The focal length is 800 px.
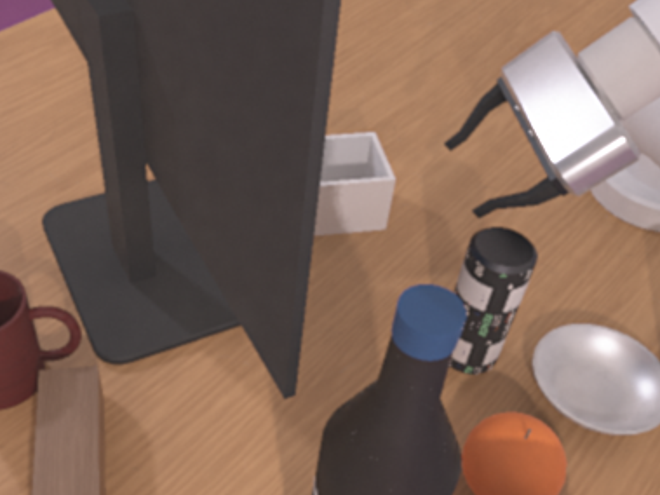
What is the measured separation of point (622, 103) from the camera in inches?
24.64

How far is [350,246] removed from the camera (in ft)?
2.661

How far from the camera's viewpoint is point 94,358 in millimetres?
678

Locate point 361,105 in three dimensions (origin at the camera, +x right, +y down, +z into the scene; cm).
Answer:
(3.7, -17.4, 99.3)

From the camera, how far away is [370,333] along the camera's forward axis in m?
0.731

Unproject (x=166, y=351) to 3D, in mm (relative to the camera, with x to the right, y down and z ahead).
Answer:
(-144, 91, 689)

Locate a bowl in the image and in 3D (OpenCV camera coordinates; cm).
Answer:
(603,379), at (23.8, 11.5, 71.6)

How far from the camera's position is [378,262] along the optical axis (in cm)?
79.9

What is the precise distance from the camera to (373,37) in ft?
3.655

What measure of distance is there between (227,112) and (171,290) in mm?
319

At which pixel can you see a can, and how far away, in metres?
(490, 295), 0.635 metres

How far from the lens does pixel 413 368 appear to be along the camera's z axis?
1.172 ft

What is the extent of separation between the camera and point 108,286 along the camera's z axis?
72.6 cm

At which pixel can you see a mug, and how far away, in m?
(2,352), 0.588 m
